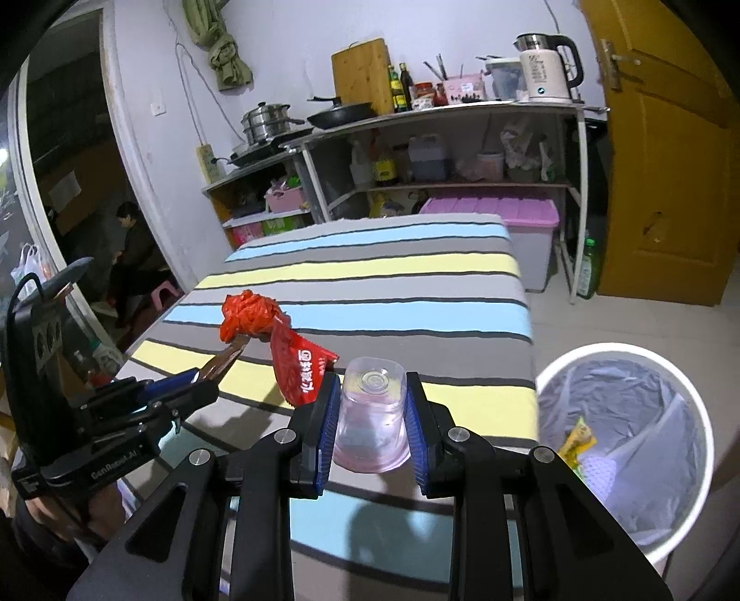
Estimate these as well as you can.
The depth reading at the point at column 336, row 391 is 10.7 centimetres.
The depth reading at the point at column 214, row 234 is 142.1 centimetres.
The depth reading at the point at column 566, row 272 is 100.4 centimetres.
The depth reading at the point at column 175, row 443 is 21.6 centimetres.
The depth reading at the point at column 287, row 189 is 110.7 centimetres.
